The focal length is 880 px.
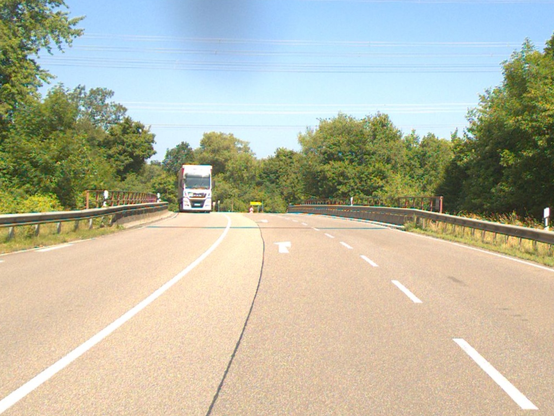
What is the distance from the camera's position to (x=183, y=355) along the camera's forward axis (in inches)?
321

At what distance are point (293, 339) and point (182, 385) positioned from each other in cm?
215

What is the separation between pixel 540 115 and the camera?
3266cm

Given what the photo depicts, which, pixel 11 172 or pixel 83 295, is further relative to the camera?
pixel 11 172

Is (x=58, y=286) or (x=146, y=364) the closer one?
(x=146, y=364)

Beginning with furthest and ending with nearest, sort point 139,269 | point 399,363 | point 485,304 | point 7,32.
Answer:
point 7,32
point 139,269
point 485,304
point 399,363

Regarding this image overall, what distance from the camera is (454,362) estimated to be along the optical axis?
781 centimetres

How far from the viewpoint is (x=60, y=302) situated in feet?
39.5

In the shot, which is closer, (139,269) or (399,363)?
(399,363)

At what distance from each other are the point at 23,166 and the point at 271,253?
2199 centimetres

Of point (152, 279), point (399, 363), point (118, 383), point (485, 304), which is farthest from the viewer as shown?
point (152, 279)

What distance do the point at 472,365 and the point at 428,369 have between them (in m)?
0.41

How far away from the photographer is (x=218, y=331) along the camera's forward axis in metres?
9.52

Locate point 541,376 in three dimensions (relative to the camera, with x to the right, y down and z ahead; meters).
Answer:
(2.23, 1.35, 7.23)

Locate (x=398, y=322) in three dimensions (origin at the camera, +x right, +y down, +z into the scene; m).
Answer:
(1.41, 1.28, 10.16)

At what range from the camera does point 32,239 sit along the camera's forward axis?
931 inches

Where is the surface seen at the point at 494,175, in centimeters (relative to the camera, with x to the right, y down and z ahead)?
(945, -133, 3742)

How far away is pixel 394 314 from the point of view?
10.8m

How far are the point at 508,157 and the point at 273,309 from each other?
2503 cm

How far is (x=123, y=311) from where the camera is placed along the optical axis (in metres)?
11.2

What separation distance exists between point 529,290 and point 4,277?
28.4 feet

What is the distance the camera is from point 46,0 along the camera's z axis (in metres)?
44.6

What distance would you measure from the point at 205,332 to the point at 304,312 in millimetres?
1957
